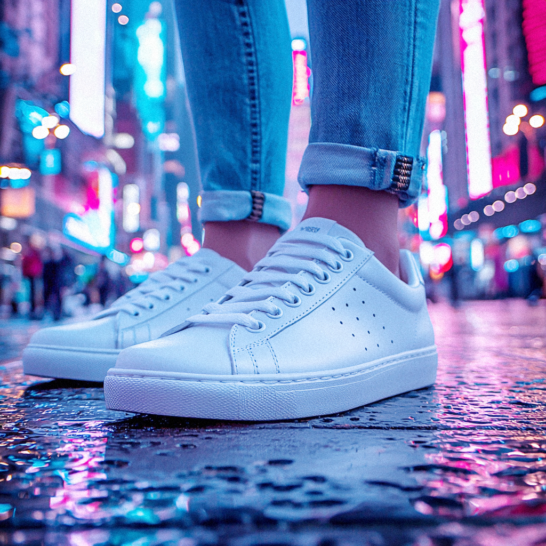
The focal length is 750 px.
**Question:** Tell me the distance from the viewpoint to the white rubber sole at (x=268, y=389).
A. 37 cm B. 53 cm
**Answer:** B. 53 cm

**Question:** Tell me the distance between the camera and the white sneaker at (x=290, y=338).
A. 57 cm B. 6 cm C. 13 cm D. 27 cm
**Answer:** A. 57 cm

